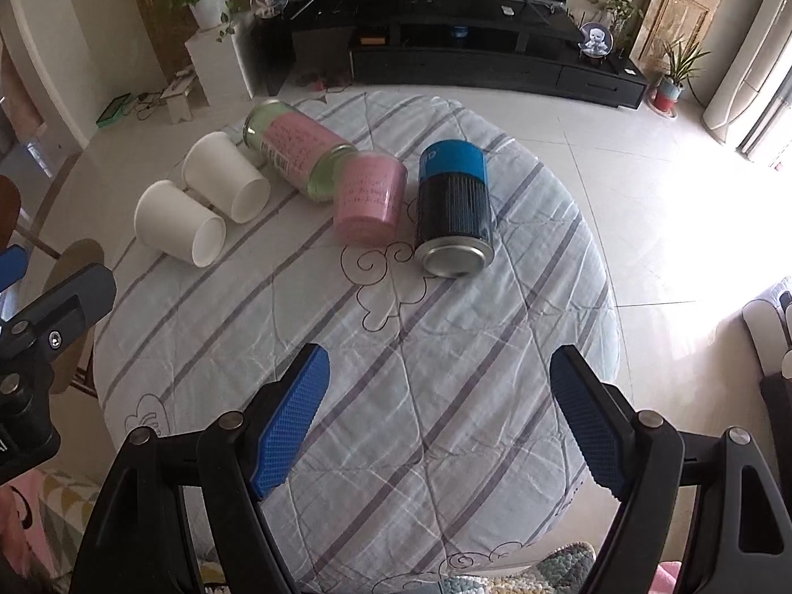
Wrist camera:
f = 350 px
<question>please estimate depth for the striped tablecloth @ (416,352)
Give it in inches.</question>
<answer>around 10.7 inches</answer>
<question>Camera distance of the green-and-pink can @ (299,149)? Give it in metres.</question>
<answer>around 0.293 metres</answer>
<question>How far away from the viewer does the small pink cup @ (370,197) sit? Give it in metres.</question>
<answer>around 0.279 metres</answer>
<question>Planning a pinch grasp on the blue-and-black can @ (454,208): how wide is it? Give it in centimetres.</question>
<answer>around 6.2 centimetres</answer>
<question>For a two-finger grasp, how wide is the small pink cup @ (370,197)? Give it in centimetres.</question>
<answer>around 5.8 centimetres</answer>
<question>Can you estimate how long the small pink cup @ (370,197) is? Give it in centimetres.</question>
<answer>around 8.4 centimetres</answer>
